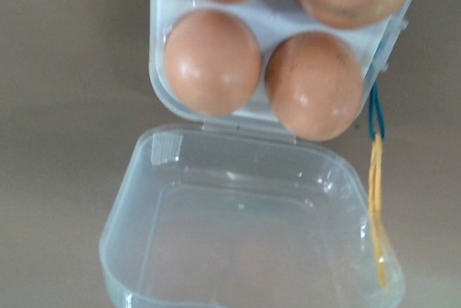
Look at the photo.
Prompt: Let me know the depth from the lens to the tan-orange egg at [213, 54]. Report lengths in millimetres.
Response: 146 mm

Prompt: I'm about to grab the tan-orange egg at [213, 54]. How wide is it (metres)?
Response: 0.041 m

